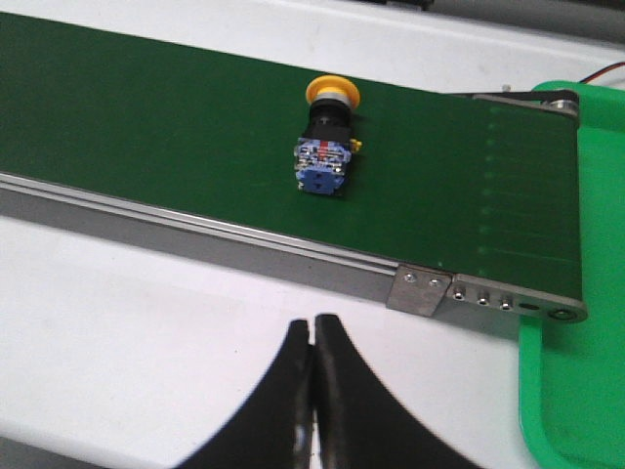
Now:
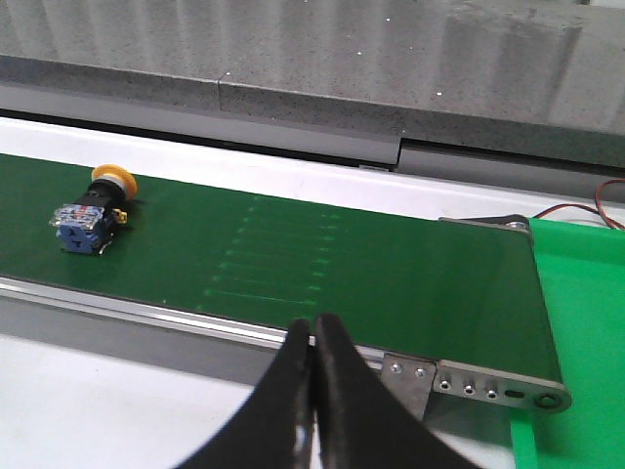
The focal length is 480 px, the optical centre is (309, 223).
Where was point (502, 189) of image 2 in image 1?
[554, 36]
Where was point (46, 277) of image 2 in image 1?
[41, 172]
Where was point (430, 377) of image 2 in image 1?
[444, 287]
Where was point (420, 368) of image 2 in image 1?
[435, 279]
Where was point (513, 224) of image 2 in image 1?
[559, 103]
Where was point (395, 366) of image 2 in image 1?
[410, 276]
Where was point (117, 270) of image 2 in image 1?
[115, 163]
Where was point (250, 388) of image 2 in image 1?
[263, 276]
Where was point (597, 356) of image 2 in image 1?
[622, 247]
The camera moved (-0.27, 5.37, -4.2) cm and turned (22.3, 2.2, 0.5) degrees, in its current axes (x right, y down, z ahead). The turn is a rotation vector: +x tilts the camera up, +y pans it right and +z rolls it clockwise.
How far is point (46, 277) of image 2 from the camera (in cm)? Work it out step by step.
In image 1: (41, 172)
Lens distortion: small
With the camera's turn undone = (41, 172) rotated by (-22.3, -2.2, -0.5) degrees = (6, 366)
Parallax in y = 366 − 277 = 89 px
Pixels from centre = 366 − 223 = 143 px
Depth = (focal length × move down − pixels from centre × move ahead) ÷ parallax = (480 × 5.37 − 143 × (-4.2)) ÷ 89 = (2577.6 − (-600.6)) ÷ 89 = 3178.2 ÷ 89 = 35.7 cm
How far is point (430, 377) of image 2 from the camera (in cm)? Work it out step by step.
In image 1: (444, 287)
Lens distortion: small
With the camera's turn undone = (444, 287) rotated by (-22.3, -2.2, -0.5) degrees = (443, 496)
Parallax in y = 496 − 377 = 119 px
Pixels from centre = 496 − 223 = 273 px
Depth = (focal length × move down − pixels from centre × move ahead) ÷ parallax = (480 × 5.37 − 273 × (-4.2)) ÷ 119 = (2577.6 − (-1146.6)) ÷ 119 = 3724.2 ÷ 119 = 31.3 cm
